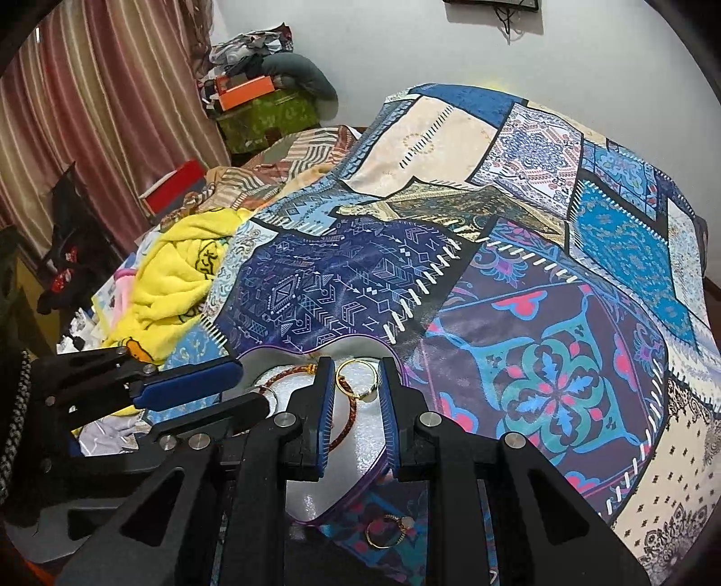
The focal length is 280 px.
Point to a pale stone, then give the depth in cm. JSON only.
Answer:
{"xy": [390, 529], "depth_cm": 10.5}

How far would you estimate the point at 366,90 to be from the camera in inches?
46.78

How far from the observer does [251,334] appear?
0.214 m

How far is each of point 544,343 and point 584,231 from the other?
268mm

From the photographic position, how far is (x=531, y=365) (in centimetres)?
13.6

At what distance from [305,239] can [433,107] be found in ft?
1.289

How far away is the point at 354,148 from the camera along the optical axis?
1.465ft

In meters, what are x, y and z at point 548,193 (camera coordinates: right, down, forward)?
(0.308, -0.164, 0.333)

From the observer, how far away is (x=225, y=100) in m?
1.021

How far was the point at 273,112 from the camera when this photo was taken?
116.6 centimetres

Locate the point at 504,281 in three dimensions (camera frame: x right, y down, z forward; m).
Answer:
(0.105, -0.012, 0.172)

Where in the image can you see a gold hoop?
(356, 376)

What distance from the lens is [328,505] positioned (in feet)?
0.309

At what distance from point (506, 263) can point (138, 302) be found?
0.499 meters

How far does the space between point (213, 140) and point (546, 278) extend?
1801mm

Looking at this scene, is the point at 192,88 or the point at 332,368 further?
the point at 192,88

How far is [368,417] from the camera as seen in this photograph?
125 millimetres

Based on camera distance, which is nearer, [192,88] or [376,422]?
[376,422]

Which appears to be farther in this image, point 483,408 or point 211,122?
point 211,122
